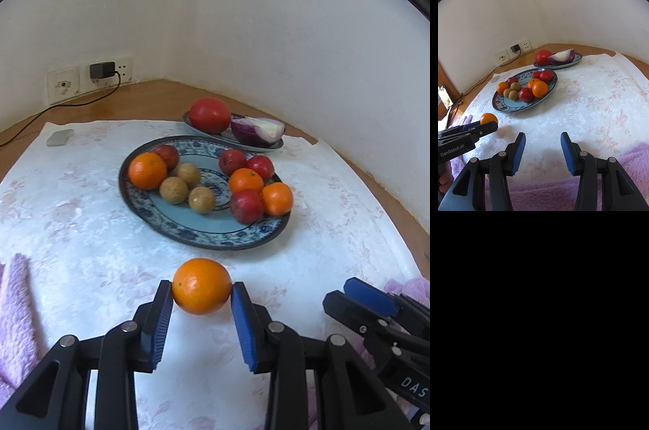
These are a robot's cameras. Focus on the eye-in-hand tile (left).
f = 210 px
**Question:** the orange at 201,286, width
Reply in plain English.
**Answer:** The real width of the orange at 201,286 is roughly 33 millimetres.

**Question:** camera to the cut red onion at 258,132 distance pls
Reply in plain English.
**Answer:** From the lens, the cut red onion at 258,132 is about 251 millimetres away.

**Question:** Tell me the distance between the camera and the orange at 201,286. Reply in plain English.
**Answer:** Relative to the camera, the orange at 201,286 sits at a depth of 105 millimetres.

